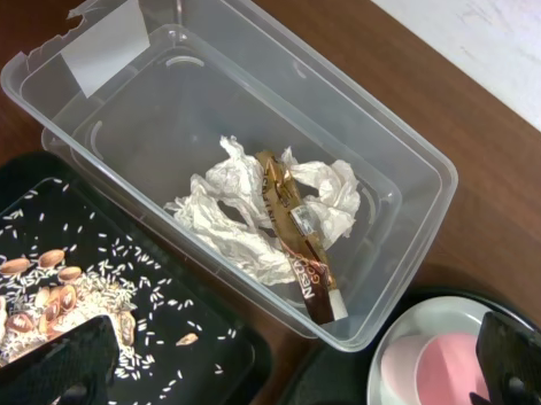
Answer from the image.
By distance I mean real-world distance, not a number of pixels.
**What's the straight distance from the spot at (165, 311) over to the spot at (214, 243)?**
About 2.8 inches

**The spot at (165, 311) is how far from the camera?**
About 13.2 inches

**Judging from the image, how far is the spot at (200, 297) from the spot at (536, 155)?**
About 18.0 inches

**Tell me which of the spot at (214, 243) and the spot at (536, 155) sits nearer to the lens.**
The spot at (214, 243)

